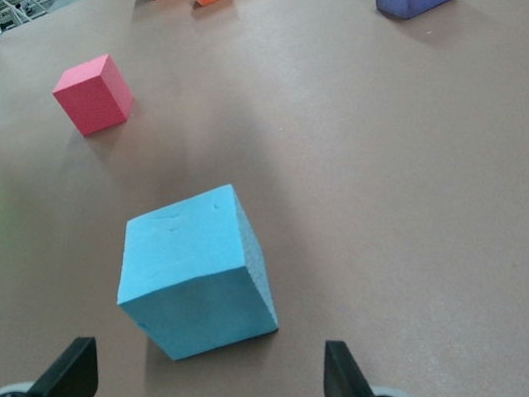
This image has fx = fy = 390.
Prompt: The block seen at column 193, row 283, left or right of the fingertips, and how much? (in centimeters) Round it. Digits only. Use signs: + is right.
Response: -1

Prompt: As seen by the hand camera, should the hand move up or down to line up on the block seen at column 193, row 283?
Response: up

